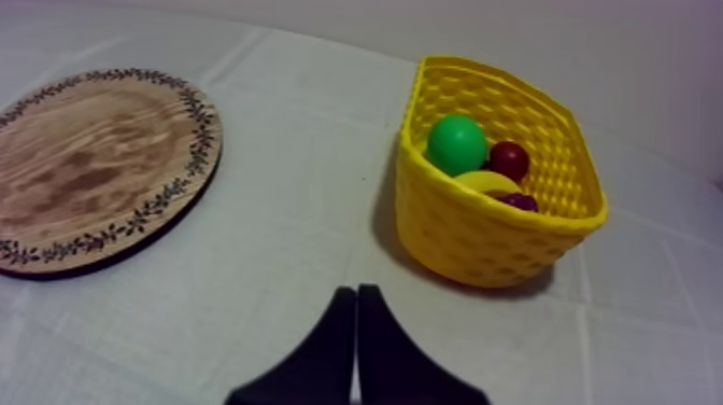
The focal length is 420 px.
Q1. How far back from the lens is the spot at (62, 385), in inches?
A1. 7.8 in

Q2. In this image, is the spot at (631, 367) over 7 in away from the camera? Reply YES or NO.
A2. YES

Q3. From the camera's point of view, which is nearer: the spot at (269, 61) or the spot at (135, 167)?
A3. The spot at (135, 167)

